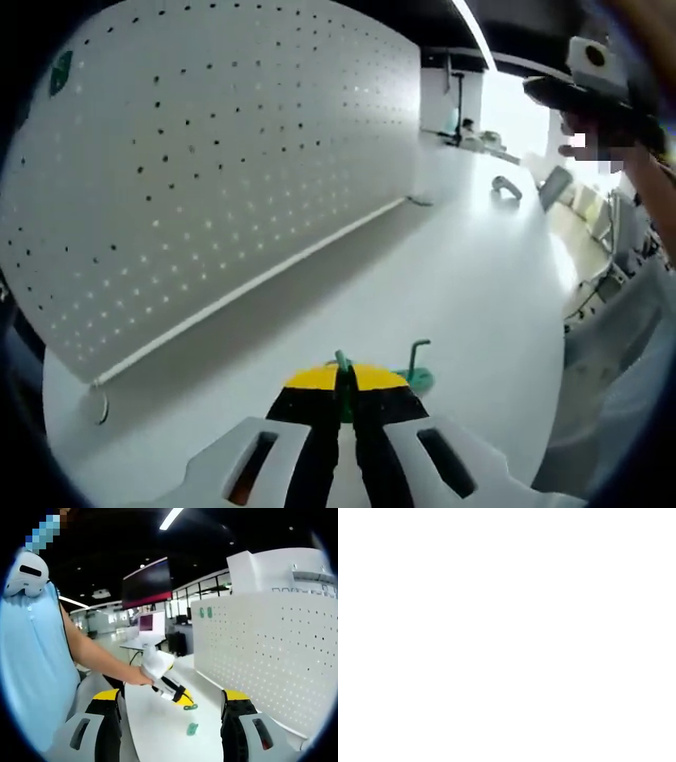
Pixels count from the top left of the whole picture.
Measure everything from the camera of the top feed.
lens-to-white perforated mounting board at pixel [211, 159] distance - 6.7 inches
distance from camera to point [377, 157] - 14.0 inches
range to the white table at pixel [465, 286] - 10.3 inches
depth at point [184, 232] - 7.0 inches
